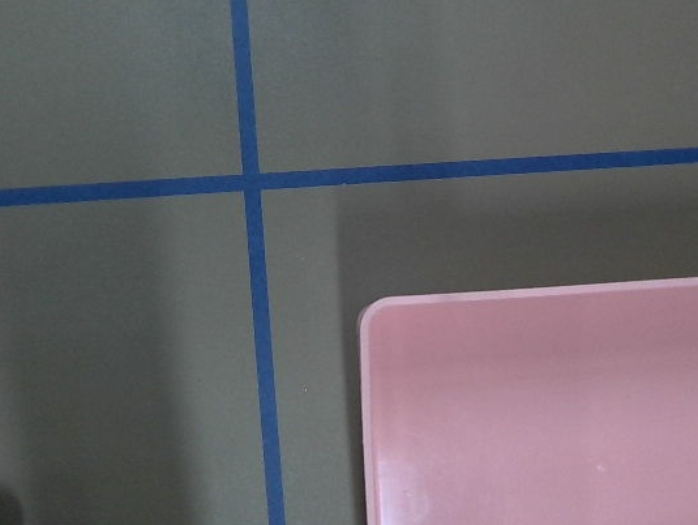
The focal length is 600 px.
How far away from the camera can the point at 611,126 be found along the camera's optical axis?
38.7 centimetres

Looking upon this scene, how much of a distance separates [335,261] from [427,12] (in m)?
0.165

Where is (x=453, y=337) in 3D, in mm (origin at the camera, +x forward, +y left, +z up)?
(373, -65, -47)

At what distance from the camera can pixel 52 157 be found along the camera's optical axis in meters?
0.355

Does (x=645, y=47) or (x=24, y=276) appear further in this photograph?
(x=645, y=47)

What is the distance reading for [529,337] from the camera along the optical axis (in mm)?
378

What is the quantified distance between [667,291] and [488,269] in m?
0.118

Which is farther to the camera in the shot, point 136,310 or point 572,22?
point 572,22

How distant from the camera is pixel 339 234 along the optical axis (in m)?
0.371

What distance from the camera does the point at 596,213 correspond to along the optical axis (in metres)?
0.386

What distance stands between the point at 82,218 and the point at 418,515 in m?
0.270

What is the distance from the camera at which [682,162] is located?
15.41 inches

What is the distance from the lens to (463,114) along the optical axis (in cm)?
37.9

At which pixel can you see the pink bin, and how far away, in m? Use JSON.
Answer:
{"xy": [572, 434], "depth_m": 0.380}

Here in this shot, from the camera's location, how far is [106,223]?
1.173 ft

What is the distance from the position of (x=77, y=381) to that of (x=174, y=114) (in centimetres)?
16.8

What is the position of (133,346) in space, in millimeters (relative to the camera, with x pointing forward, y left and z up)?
(358, 128, -50)
